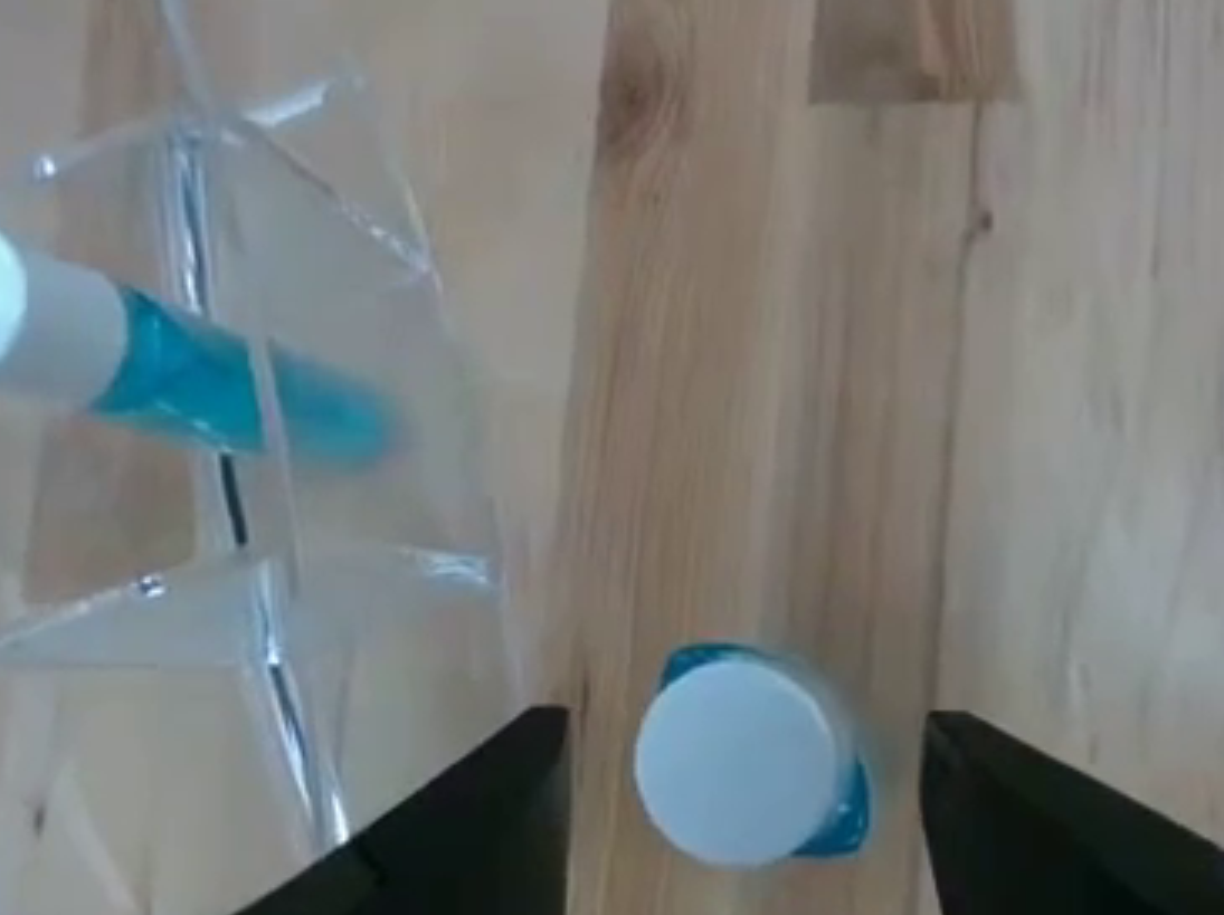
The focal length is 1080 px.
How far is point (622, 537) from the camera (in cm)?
21.4
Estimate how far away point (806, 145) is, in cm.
21.0
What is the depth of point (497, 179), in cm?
22.6
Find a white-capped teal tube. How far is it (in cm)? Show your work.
Location: (742, 765)
Opposite edges: (754, 648), (754, 866)
Apparent span = 866 − 648 = 218 px
Real span ≈ 2.3 cm
Depth = focal length × real span / apparent span = 1080 × 2.3 / 218 = 11.4 cm
